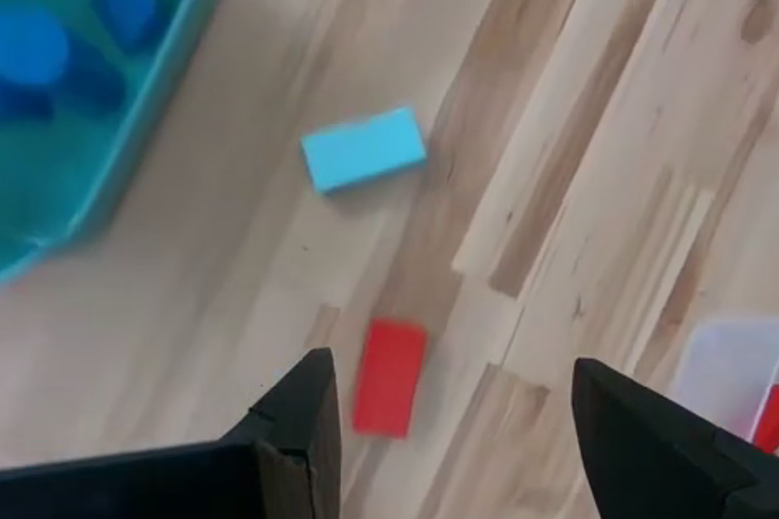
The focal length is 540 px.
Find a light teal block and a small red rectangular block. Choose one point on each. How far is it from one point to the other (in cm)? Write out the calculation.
Light teal block: pixel (358, 149), depth ~ 28.3 cm
Small red rectangular block: pixel (391, 364), depth ~ 29.4 cm
Difference across the image ~ 11.6 cm
Depth difference = 29.4 - 28.3 = 1.1 cm
Distance = sqrt(difference across the image**2 + depth difference**2) = sqrt(11.6**2 + 1.1**2) = 11.7 cm
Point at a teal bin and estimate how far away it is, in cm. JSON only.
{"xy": [23, 180], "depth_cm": 26.6}
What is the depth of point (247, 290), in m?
0.292
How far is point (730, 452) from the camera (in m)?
0.067
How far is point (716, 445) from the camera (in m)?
0.069
